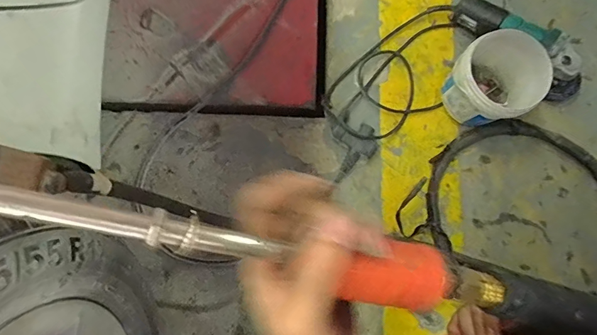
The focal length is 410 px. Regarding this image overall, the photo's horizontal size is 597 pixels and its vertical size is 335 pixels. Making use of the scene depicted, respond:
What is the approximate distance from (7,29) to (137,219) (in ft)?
0.764

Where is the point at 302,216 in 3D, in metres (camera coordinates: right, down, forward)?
(0.003, 0.034, 0.283)

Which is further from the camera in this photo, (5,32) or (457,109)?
(457,109)

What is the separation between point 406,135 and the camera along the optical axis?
0.797 metres

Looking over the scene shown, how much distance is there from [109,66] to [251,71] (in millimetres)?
287

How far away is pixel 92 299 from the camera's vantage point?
47.1 cm

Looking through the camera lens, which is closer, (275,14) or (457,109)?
(457,109)

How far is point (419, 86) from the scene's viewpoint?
0.819 meters

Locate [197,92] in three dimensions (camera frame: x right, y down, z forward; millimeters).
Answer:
(-201, -149, 815)

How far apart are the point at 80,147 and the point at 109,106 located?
39.9 centimetres

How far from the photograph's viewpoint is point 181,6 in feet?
2.828

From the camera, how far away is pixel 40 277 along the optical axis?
0.363 metres

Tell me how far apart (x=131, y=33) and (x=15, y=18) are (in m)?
0.533

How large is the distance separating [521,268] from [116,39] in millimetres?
910

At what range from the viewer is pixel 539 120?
0.804 meters

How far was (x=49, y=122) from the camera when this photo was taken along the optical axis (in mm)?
394

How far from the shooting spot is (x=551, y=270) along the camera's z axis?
0.765 meters

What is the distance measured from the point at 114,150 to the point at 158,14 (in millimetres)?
303

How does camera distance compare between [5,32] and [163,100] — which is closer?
[5,32]

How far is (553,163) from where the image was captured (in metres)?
0.802

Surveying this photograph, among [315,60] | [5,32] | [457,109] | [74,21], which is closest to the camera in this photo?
[5,32]

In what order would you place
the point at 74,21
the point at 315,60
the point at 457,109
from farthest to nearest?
the point at 315,60
the point at 457,109
the point at 74,21

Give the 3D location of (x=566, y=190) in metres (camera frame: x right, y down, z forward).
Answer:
(0.517, 0.044, 0.794)
